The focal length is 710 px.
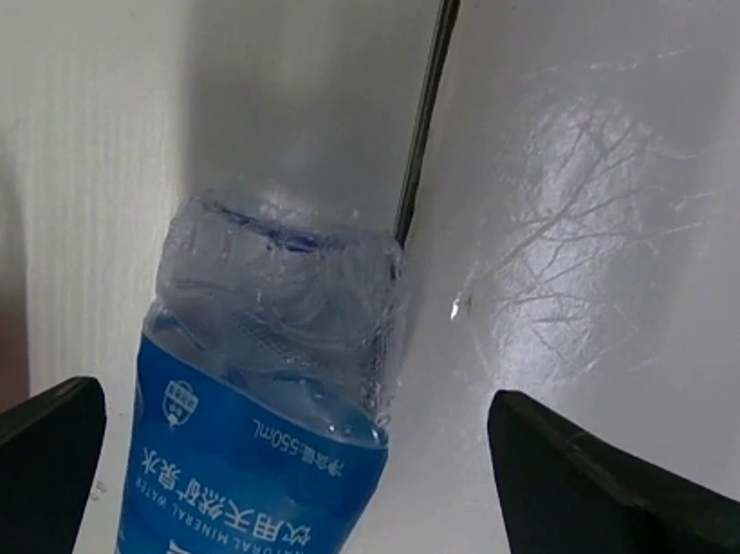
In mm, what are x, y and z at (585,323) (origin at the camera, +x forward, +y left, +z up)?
(217, -64, -14)

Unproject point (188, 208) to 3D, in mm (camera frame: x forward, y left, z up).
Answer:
(180, 47, 17)

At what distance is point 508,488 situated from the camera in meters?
0.134

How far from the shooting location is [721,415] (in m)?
0.229

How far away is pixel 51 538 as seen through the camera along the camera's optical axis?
116mm

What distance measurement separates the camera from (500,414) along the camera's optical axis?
14.0 cm

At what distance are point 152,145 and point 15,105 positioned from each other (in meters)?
0.040

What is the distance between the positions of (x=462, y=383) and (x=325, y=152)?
0.082 m

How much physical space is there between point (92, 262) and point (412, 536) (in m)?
0.139

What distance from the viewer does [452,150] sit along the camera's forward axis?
0.659 feet

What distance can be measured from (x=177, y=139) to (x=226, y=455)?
8.9 cm

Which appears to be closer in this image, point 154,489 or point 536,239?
point 154,489

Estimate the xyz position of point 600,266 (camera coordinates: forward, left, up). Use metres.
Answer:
(0.212, -0.067, 0.003)

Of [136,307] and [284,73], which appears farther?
[136,307]

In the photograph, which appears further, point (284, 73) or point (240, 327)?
point (284, 73)

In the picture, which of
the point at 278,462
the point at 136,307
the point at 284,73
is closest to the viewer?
the point at 278,462

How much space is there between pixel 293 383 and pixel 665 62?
12.9 centimetres

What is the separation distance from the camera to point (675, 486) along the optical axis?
0.304ft

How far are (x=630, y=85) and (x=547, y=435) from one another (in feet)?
0.396

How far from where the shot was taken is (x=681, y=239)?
210 mm

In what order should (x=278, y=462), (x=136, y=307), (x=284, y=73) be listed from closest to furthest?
(x=278, y=462)
(x=284, y=73)
(x=136, y=307)

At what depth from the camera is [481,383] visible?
0.222 metres

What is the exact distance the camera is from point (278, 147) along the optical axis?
200 millimetres
